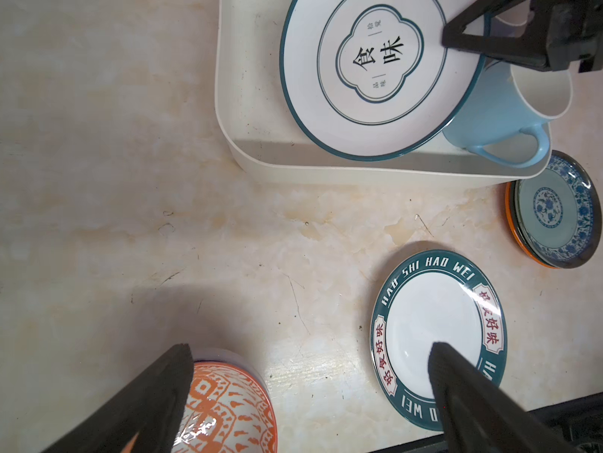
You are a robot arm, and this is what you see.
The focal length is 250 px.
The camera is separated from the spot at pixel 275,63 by 11.6 inches.
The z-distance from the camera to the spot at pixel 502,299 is 13.2 inches.
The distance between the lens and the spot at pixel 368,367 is 11.2 inches.
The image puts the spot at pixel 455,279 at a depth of 12.4 inches.
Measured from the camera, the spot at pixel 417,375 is 11.5 inches away.
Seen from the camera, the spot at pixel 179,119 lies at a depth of 10.5 inches.
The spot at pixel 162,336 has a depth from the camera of 9.7 inches.
